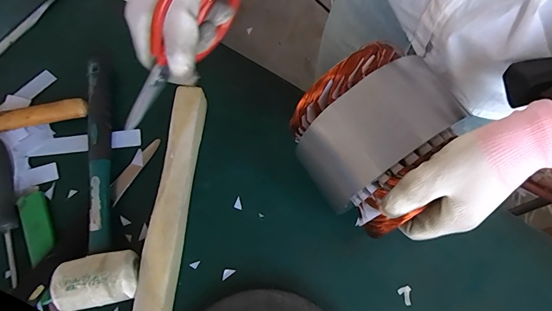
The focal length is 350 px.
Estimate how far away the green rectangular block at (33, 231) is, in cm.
36.8
